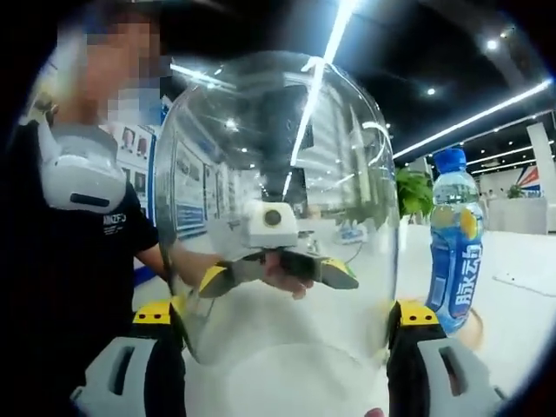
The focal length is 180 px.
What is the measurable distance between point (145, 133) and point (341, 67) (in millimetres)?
2610

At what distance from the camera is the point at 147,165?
4.825ft

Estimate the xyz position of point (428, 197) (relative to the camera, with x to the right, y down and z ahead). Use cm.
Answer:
(48.1, -5.5, 48.0)

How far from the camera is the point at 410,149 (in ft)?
12.26

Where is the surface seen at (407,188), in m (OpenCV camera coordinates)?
(0.370, -0.076, 0.465)

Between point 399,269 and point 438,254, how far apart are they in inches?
12.82

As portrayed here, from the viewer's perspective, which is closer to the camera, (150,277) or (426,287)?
(426,287)

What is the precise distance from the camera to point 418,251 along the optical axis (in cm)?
52.8

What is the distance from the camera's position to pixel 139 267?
4.192ft

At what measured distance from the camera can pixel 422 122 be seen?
2621mm

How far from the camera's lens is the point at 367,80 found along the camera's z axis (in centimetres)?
204.4

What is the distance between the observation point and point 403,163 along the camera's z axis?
4389mm

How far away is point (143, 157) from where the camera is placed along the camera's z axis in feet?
4.61

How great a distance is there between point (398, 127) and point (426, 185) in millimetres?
3609

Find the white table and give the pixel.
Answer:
(512, 304)

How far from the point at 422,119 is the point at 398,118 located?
546 millimetres

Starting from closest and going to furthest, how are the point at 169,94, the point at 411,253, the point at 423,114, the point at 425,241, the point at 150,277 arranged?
the point at 411,253 → the point at 425,241 → the point at 150,277 → the point at 169,94 → the point at 423,114

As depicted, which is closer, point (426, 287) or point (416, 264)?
point (426, 287)
